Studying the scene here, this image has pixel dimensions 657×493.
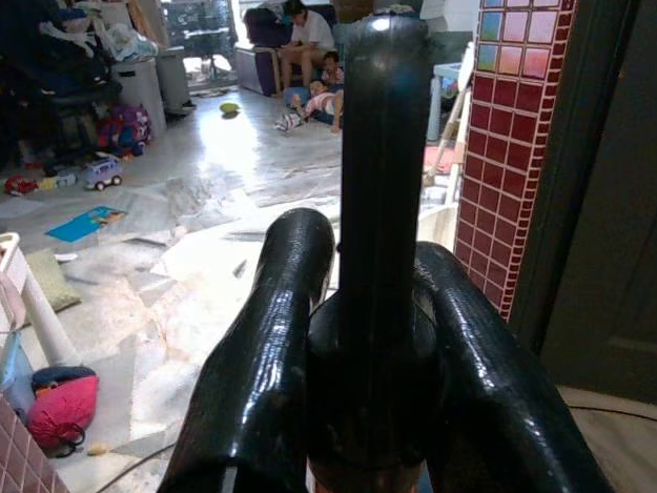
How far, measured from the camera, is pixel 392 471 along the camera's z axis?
71 mm

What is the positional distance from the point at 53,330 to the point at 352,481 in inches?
48.38

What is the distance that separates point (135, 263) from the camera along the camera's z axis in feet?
5.182

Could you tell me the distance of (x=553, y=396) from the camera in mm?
69

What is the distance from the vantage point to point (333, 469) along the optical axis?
7.3 cm

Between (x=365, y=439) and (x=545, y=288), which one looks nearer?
(x=365, y=439)

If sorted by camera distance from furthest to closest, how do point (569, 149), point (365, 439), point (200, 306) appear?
1. point (200, 306)
2. point (569, 149)
3. point (365, 439)

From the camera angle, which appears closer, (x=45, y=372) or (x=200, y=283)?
(x=45, y=372)

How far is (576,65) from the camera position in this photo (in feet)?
2.149

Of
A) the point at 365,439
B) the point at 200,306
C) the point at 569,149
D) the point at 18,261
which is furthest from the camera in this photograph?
the point at 200,306

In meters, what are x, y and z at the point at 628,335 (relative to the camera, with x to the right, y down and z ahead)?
(0.615, 0.183, 0.871)

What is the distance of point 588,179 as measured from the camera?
0.752m

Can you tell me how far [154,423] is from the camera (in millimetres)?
987

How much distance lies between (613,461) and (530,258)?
43.2cm

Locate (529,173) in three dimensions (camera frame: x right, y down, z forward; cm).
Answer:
(34.4, -12.4, 73.1)

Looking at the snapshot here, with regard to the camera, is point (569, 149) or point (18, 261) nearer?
point (569, 149)

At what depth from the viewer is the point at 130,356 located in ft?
3.843

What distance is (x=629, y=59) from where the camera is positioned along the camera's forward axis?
2.127 feet

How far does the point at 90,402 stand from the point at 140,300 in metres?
0.429

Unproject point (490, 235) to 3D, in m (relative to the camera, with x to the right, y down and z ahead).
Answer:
(0.319, -0.021, 0.841)

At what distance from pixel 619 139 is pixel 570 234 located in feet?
0.628

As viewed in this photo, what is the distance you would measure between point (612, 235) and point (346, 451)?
890 mm

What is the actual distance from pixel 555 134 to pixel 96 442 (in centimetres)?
112.1
